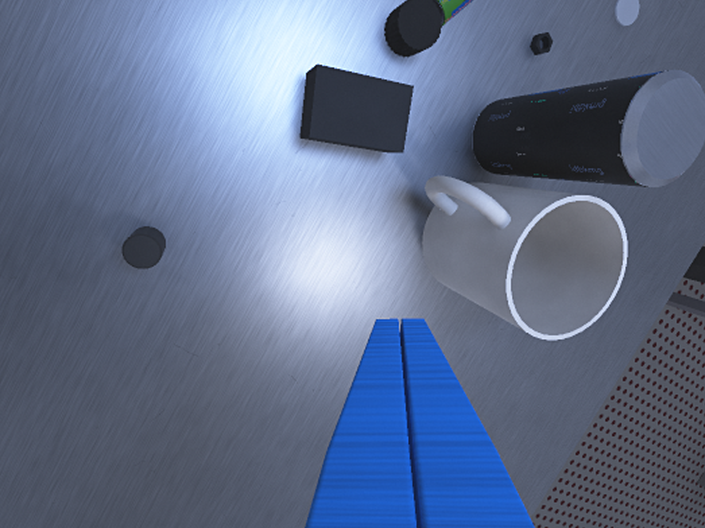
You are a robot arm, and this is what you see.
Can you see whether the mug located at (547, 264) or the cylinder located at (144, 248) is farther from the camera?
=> In terms of distance to the camera, between the mug located at (547, 264) and the cylinder located at (144, 248) the larger belongs to the mug.
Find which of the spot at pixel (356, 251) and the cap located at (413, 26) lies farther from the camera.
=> Between the spot at pixel (356, 251) and the cap located at (413, 26), the object deeper in the scene is the spot at pixel (356, 251).
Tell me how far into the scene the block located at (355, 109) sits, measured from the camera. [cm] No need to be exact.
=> Seen from the camera, the block located at (355, 109) lies at a depth of 26 centimetres.
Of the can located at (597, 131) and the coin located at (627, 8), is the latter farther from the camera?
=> Yes
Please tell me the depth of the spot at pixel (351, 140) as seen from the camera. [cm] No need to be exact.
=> The spot at pixel (351, 140) is at a depth of 26 centimetres.
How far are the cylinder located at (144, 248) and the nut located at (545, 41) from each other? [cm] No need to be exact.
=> The straight-line distance between the cylinder located at (144, 248) and the nut located at (545, 41) is 30 centimetres.
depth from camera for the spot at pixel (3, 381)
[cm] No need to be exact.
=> From the viewpoint of this photo, the spot at pixel (3, 381) is 26 centimetres away.
